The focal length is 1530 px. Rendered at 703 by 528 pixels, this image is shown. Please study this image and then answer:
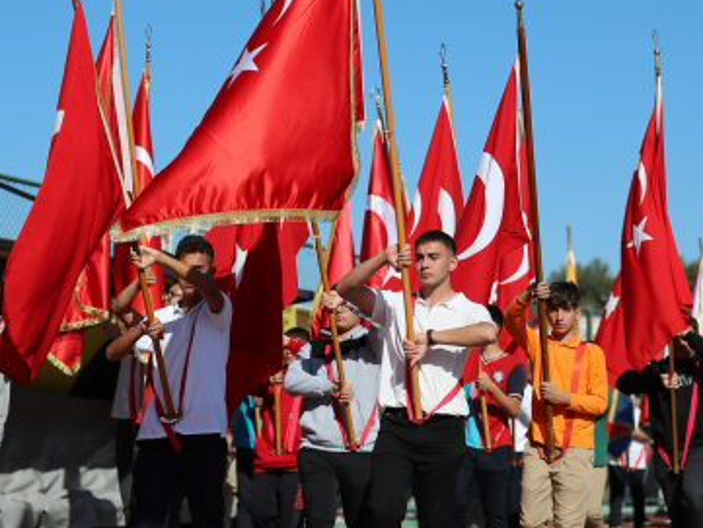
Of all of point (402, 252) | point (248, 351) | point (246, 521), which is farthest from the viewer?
point (246, 521)

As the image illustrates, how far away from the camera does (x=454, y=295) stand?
873 centimetres

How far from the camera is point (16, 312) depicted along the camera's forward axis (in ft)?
28.1

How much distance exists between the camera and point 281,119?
326 inches

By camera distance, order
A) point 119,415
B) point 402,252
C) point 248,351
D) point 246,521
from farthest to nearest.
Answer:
point 246,521 > point 119,415 > point 248,351 > point 402,252

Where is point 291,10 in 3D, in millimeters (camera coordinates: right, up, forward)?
(-334, 1404, 8491)

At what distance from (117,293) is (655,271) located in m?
4.42

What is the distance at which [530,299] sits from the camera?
9.07m

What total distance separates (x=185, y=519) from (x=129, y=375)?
9.92 feet

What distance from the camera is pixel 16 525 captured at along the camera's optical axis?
12.9 m

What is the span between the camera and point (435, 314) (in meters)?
8.55

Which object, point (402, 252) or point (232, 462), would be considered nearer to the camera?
point (402, 252)

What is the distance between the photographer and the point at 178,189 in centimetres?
803

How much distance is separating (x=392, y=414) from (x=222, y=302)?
3.92ft

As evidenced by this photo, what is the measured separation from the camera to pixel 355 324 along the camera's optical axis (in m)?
10.3

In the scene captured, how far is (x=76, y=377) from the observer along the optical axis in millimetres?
15137

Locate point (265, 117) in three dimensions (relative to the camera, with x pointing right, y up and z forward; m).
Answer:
(-0.46, 0.79, 8.26)

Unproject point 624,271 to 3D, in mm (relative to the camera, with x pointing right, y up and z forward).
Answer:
(2199, -63, 12250)

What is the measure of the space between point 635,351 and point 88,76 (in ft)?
16.8

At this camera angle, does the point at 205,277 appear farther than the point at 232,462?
No

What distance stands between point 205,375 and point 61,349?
2.44m

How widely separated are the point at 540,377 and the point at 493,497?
10.5 feet

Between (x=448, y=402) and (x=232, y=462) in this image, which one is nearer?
(x=448, y=402)
